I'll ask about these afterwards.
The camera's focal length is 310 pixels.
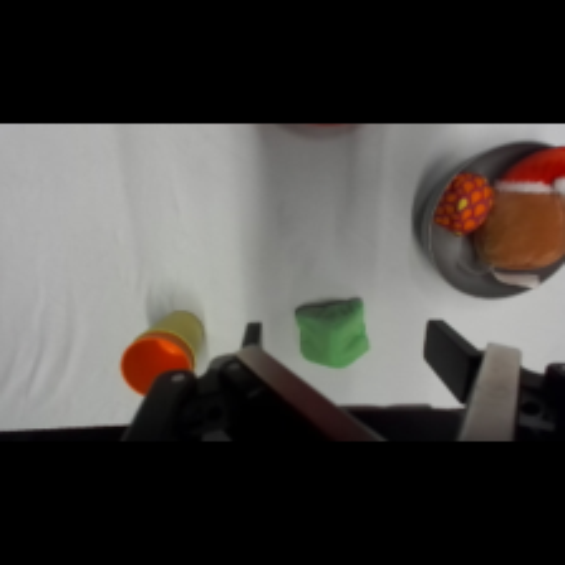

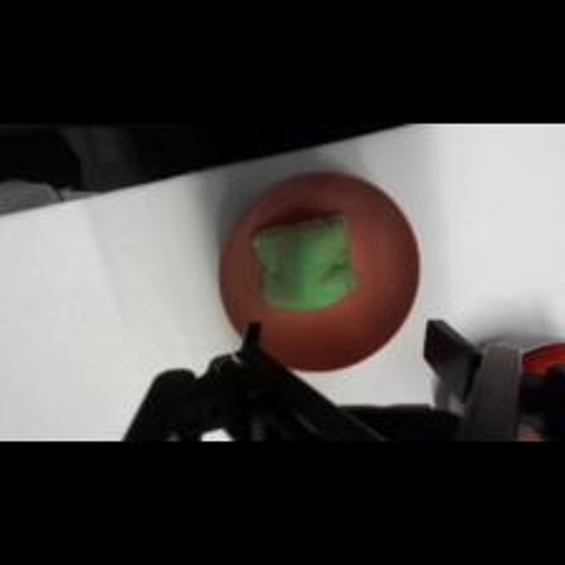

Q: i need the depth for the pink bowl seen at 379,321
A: 29.3 cm
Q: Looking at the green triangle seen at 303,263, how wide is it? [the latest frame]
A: 8.5 cm
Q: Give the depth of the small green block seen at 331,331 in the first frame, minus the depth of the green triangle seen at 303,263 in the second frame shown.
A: 12.4 cm
